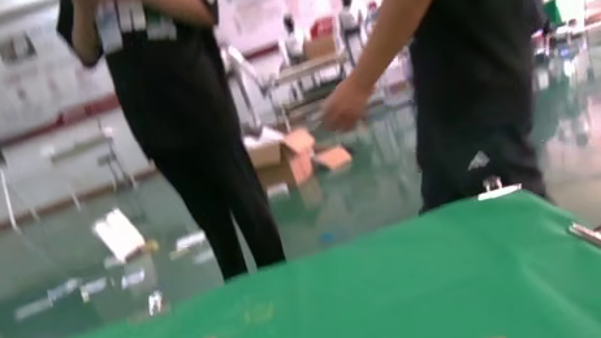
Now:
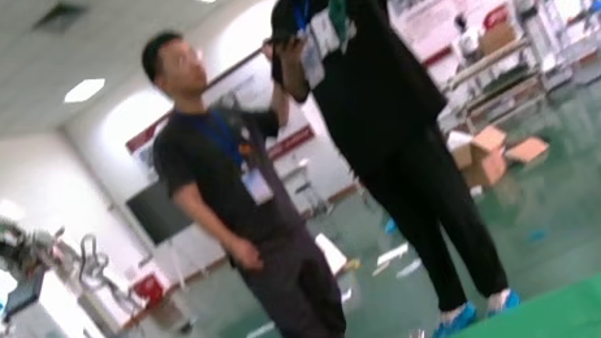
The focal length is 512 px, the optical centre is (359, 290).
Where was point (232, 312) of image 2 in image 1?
[3, 286]
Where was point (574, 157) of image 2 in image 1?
[378, 171]
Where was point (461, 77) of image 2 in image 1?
[283, 76]
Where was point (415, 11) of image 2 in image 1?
[246, 1]
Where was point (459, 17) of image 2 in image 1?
[288, 19]
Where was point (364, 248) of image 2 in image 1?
[169, 231]
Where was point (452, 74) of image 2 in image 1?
[275, 72]
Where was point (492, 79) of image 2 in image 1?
[314, 85]
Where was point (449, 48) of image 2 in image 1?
[276, 46]
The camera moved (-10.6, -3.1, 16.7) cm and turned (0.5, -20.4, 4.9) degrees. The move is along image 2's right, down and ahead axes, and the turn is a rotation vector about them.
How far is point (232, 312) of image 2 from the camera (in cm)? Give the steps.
Same point in image 1: (3, 286)
Lens distortion: small
Corrected for the turn = (3, 286) rotated by (-0.5, 20.4, -4.9) degrees = (228, 309)
Disparity in x = 228 − 232 = -4 px, too small to triangulate
Depth ≈ 496.4 cm
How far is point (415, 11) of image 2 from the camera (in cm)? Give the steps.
Same point in image 1: (246, 1)
Lens distortion: small
Corrected for the turn = (246, 1) rotated by (-0.5, 20.4, -4.9) degrees = (407, 16)
Disparity in x = 407 − 415 = -8 px, too small to triangulate
Depth ≈ 545.5 cm
